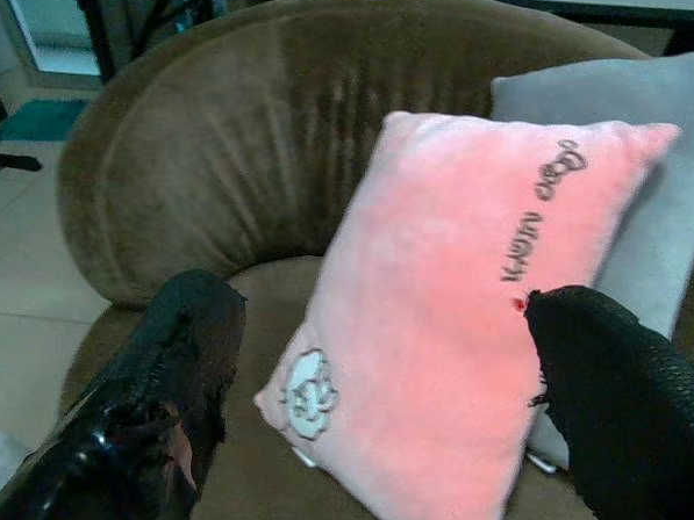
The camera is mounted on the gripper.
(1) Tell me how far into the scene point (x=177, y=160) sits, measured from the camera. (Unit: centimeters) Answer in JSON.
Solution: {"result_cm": 61.8}
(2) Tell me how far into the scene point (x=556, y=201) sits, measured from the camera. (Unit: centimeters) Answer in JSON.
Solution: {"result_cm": 37.5}
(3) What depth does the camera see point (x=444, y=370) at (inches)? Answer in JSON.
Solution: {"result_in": 15.1}
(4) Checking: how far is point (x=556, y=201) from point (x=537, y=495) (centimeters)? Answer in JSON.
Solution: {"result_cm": 30.1}
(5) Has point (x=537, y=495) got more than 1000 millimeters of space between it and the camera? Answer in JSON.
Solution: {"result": false}
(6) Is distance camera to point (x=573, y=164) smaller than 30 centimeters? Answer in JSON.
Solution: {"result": false}
